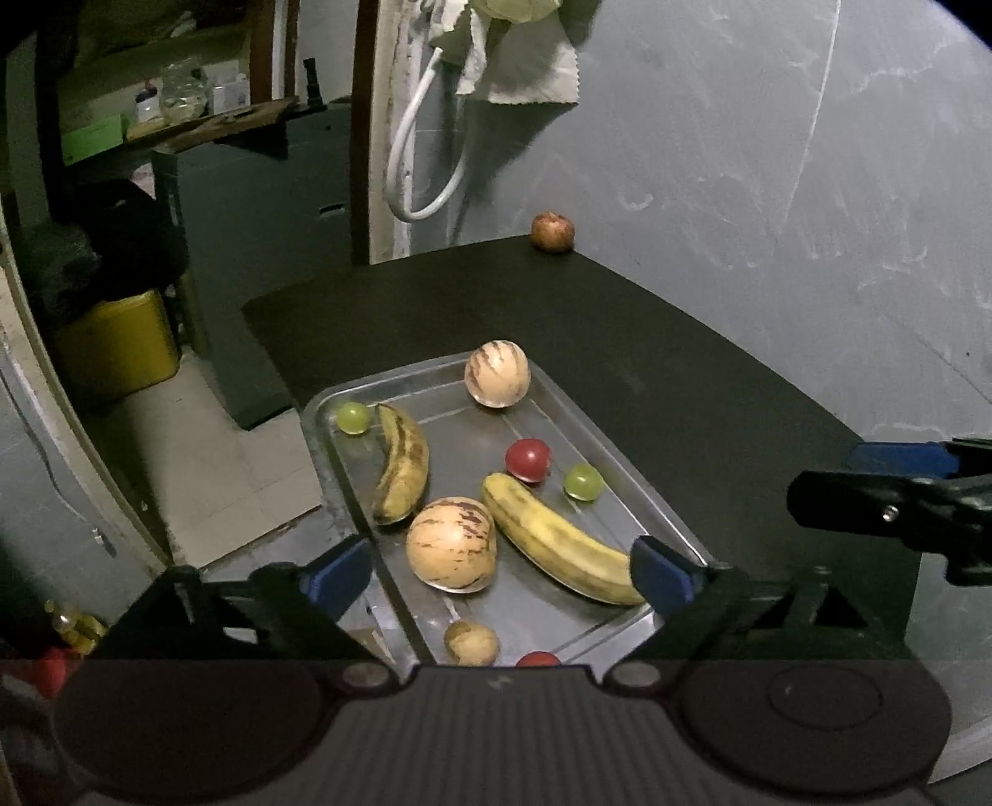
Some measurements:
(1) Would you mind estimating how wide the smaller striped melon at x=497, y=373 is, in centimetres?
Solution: 5.1 cm, roughly.
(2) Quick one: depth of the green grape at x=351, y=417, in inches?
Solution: It's roughly 12.9 in from the lens.
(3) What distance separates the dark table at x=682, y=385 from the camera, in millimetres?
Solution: Depth: 444 mm.
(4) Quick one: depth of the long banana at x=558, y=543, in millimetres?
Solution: 256 mm.
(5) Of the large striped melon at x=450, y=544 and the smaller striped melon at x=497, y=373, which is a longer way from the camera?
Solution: The smaller striped melon is the more distant one.
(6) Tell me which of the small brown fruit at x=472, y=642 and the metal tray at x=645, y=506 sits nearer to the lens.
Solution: Looks like the small brown fruit.
